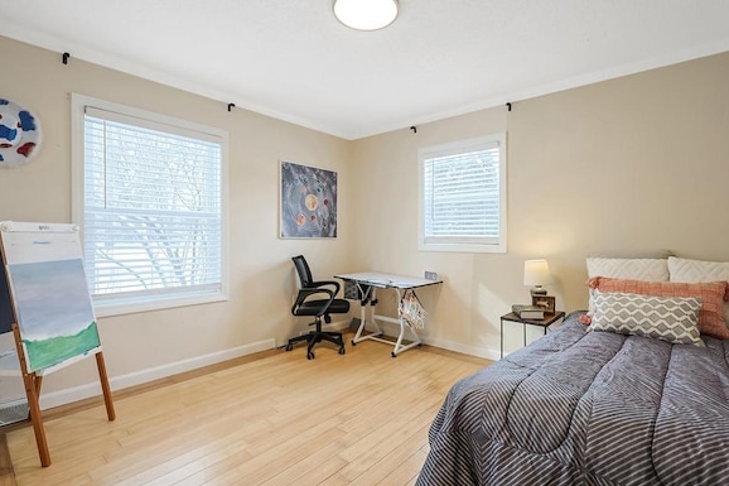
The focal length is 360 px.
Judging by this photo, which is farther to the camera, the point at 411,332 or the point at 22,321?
the point at 411,332

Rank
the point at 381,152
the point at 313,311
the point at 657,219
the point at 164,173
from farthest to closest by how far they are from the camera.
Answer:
the point at 381,152 → the point at 313,311 → the point at 164,173 → the point at 657,219

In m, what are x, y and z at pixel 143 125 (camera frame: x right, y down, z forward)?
(-1.79, -0.95, 2.98)

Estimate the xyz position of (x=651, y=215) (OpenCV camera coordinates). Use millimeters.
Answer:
(2180, -212, 2653)

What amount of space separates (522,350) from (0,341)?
3.26m

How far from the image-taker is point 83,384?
274 centimetres

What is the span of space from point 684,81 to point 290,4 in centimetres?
279

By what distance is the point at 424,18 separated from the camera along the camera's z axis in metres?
2.19

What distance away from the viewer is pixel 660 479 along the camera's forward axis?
1.02 m

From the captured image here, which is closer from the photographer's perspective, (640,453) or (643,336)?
(640,453)

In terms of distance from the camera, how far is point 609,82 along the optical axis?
2.82 meters

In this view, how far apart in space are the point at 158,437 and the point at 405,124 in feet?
11.9

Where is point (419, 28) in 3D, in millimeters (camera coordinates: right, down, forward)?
(357, -1382, 2293)

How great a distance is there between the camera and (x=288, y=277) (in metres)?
4.08

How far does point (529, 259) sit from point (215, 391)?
2.89 metres

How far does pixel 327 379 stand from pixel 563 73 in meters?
3.20

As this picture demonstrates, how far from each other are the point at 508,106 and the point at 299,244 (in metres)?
2.62

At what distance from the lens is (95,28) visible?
95.1 inches

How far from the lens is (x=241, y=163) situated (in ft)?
12.0

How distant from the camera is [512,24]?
7.29ft

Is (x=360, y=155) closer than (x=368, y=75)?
No

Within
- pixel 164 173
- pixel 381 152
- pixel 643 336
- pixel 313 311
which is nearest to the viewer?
pixel 643 336

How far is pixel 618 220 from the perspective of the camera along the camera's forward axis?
2.79 meters
